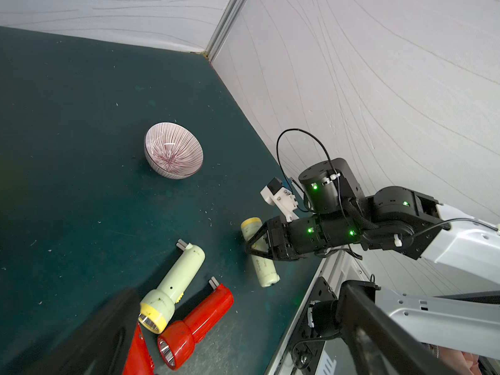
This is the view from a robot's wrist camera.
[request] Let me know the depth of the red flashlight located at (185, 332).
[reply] about 27.8 cm
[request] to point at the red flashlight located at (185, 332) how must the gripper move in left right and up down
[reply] 7.1 cm to the left and 20.5 cm down
